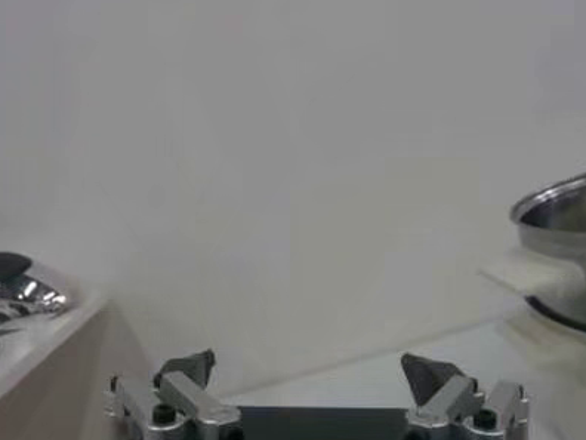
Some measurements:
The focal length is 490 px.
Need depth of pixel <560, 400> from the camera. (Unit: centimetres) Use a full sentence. Looking through the camera, pixel <560, 400> is about 41.9 cm away.
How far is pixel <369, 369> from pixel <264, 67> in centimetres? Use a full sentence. The direct distance between pixel <369, 369> and pixel <264, 67> works out to 44.6 cm.
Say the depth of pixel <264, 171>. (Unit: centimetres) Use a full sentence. Relative to the camera, pixel <264, 171> sits at a depth of 68.9 cm.
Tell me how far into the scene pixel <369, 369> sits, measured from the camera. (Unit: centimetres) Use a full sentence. In camera coordinates, pixel <369, 369> has a depth of 69.0 cm.
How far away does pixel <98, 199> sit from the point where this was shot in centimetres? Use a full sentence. The distance between the lens and pixel <98, 199> is 68.5 cm.
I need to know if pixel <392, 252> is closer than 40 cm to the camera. No.
